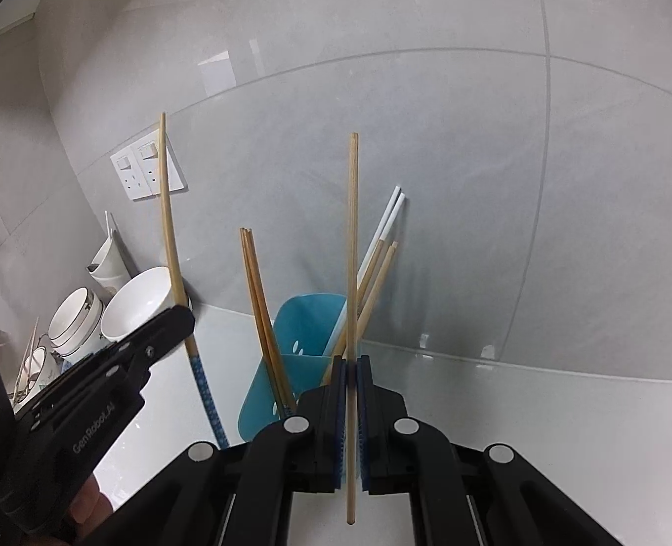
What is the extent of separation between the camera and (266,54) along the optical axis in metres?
0.200

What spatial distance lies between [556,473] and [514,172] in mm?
304

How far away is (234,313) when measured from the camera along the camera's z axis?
1.666 feet

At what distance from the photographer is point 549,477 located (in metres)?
0.205

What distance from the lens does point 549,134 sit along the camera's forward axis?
6.21 inches

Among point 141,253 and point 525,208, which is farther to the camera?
point 141,253

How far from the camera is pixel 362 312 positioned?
22.5 cm

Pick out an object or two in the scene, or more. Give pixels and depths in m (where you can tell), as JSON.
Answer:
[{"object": "plain wooden chopstick", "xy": [352, 245]}, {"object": "blue utensil holder", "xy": [299, 335], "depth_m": 0.318}]

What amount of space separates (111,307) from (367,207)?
528 millimetres

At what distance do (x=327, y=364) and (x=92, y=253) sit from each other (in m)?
0.644

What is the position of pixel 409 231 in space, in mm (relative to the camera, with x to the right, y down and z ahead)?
(66, -37, 266)

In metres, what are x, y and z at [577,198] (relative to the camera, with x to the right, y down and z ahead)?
(0.182, -0.061, 0.173)

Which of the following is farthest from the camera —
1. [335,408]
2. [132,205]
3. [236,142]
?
[132,205]

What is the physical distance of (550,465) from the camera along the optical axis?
21.5cm

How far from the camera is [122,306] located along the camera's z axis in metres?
0.503

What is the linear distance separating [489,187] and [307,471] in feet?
0.726

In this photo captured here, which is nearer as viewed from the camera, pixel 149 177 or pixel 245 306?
pixel 149 177

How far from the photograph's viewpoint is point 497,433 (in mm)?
267
